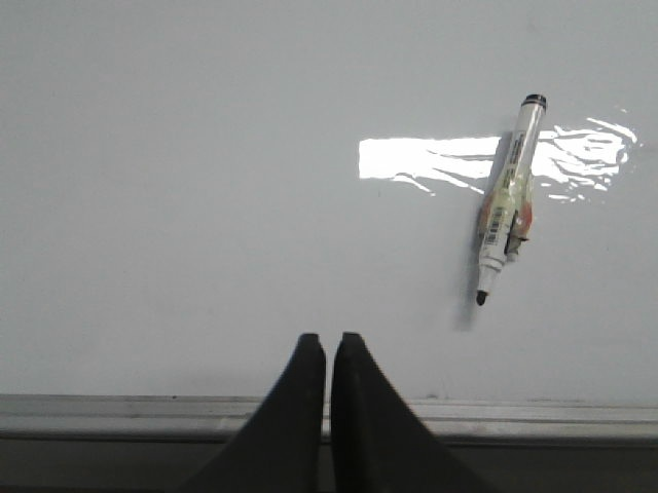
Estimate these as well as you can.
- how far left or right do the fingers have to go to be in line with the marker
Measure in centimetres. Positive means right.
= 10.4
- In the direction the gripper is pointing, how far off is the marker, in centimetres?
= 17.5
